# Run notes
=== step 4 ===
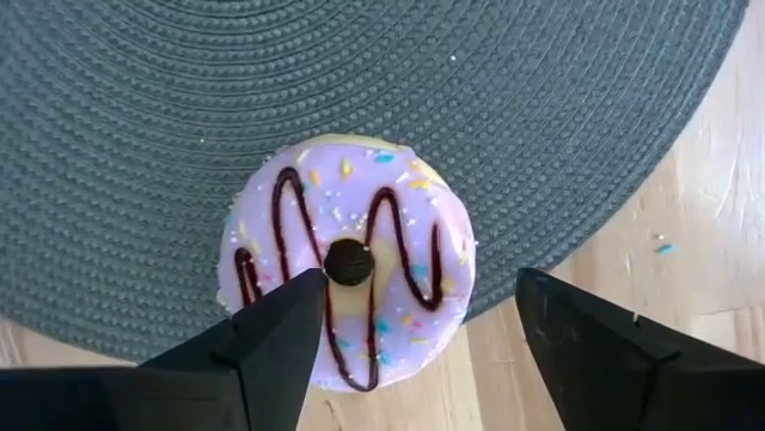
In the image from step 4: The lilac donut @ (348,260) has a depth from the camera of 126 millimeters.
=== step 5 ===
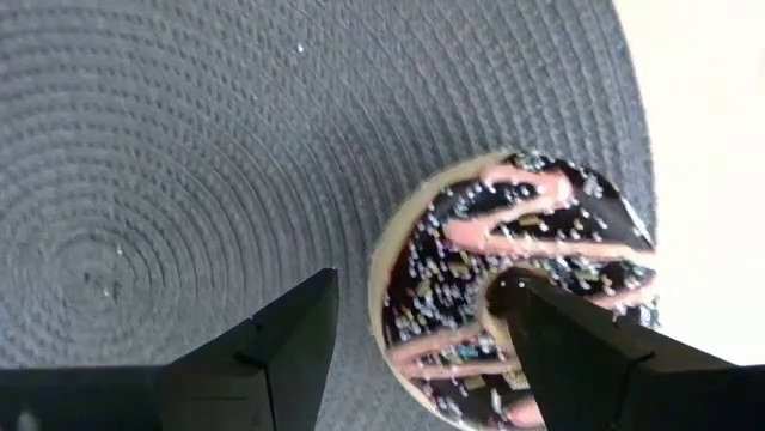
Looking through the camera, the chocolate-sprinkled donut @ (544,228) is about 97 millimeters away.
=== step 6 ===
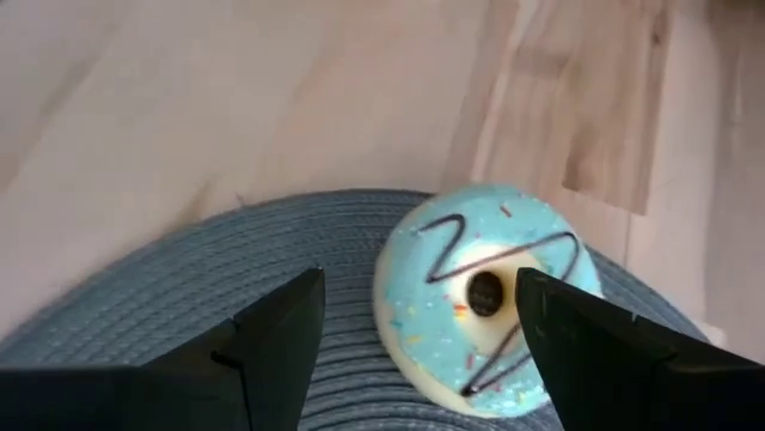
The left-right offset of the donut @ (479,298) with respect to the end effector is 22 millimeters to the right.
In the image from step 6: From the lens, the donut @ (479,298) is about 138 millimeters away.
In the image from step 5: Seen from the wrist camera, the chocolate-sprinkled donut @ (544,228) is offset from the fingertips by 28 millimeters to the right.
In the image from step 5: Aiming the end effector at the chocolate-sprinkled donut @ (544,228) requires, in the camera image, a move up.
